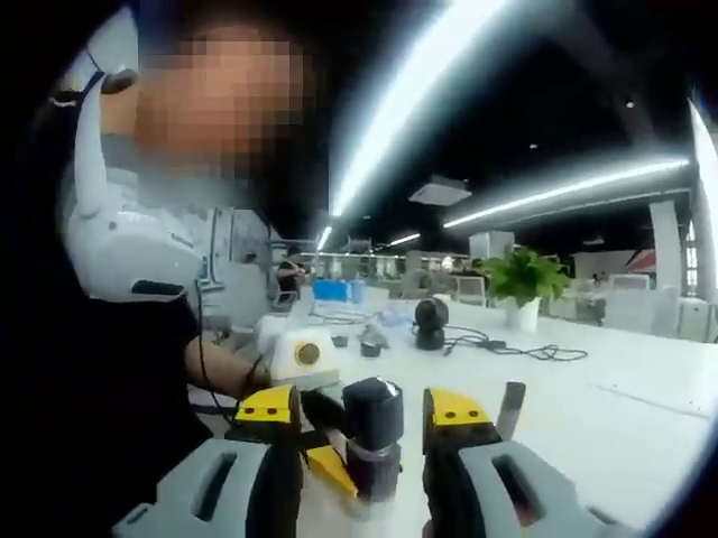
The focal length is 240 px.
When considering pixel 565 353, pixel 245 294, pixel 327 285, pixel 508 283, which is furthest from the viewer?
pixel 327 285

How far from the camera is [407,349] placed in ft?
2.026

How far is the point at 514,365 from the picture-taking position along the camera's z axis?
0.433 m

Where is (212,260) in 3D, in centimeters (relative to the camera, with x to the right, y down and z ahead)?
(-168.6, -16.8, 216.3)

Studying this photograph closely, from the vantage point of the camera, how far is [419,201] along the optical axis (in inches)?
160.55

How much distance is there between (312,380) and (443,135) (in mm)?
2911

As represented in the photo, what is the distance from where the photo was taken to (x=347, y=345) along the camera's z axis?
0.638m

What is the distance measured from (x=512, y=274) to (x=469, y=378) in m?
0.492

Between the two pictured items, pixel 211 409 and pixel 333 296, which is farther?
pixel 333 296

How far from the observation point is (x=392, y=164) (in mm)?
3194

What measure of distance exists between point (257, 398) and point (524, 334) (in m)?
0.837

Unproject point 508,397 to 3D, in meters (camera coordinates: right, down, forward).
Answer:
(0.153, 0.133, 0.205)

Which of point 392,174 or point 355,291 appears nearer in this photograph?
point 355,291

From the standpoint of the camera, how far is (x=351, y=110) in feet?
6.745

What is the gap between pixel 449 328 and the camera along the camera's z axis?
2.772ft

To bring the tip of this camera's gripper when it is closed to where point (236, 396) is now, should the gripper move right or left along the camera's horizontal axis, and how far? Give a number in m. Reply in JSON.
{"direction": "left", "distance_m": 0.224}

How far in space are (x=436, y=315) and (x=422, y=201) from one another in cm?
384.4

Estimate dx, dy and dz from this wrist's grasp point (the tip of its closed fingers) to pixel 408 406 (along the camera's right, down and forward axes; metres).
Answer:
(0.048, 0.143, 0.195)

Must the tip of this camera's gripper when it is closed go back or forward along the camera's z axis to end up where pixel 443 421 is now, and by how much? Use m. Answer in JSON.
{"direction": "back", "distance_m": 0.061}

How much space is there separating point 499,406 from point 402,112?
7.843 feet

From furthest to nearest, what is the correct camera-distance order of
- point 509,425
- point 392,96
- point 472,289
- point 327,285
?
1. point 472,289
2. point 392,96
3. point 327,285
4. point 509,425

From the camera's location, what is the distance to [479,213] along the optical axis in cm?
415.9

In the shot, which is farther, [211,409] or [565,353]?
[565,353]

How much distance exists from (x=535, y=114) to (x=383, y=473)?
282.6 centimetres

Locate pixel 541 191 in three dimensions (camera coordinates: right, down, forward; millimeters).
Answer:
(2669, -1327, 2844)

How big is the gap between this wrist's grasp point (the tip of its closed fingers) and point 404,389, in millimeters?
297

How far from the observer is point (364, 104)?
196.8 cm
